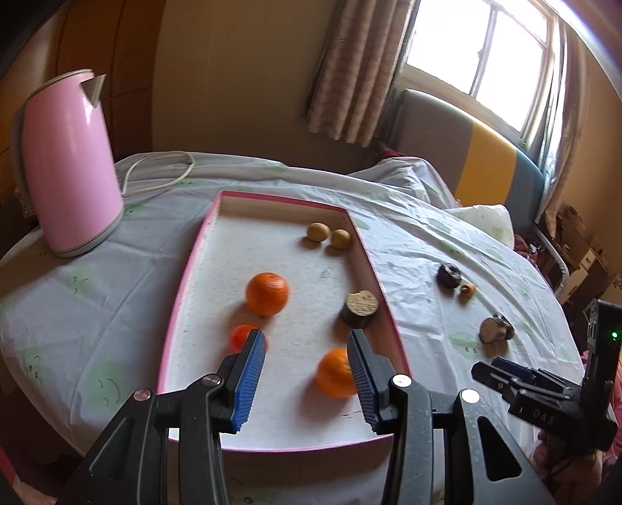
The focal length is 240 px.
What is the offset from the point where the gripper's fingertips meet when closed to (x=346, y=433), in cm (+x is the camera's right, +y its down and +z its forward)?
(3.2, 9.2, 2.4)

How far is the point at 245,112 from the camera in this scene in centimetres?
108.9

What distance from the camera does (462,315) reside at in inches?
11.27

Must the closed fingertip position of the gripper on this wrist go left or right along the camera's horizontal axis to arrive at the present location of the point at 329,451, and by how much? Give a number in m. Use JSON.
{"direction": "right", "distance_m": 0.019}

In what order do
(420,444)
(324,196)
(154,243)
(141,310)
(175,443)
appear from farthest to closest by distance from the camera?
(324,196), (154,243), (141,310), (175,443), (420,444)

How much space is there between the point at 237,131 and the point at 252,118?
0.403ft

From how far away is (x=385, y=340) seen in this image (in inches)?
8.40

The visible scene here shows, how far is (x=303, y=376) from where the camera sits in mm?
184

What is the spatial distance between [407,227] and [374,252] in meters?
0.13

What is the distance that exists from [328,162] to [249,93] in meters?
0.61

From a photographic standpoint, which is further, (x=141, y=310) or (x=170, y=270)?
(x=170, y=270)

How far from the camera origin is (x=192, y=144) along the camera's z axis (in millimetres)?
1249

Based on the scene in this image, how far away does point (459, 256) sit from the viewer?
1.276ft

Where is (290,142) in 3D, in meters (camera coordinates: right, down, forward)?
(-0.083, -0.717, 1.187)

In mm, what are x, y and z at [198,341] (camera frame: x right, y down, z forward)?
(-90, 59, 182)

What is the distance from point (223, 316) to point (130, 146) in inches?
60.91

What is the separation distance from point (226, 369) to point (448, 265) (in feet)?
1.18

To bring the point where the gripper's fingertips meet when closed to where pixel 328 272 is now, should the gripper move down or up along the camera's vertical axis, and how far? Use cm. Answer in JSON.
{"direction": "up", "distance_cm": 3.3}

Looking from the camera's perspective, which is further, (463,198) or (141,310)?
(463,198)

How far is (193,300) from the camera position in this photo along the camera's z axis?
20.8 centimetres

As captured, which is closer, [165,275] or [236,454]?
[236,454]

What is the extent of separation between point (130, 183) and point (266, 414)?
45.8cm

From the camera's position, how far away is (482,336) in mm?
257

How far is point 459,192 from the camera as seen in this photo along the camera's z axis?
1.00 meters

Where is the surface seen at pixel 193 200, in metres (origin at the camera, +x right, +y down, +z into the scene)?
(-0.175, -0.111, 0.332)

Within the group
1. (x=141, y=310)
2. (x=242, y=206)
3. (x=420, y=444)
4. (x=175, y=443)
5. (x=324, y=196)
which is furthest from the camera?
(x=324, y=196)

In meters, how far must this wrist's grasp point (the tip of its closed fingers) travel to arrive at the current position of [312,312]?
0.10
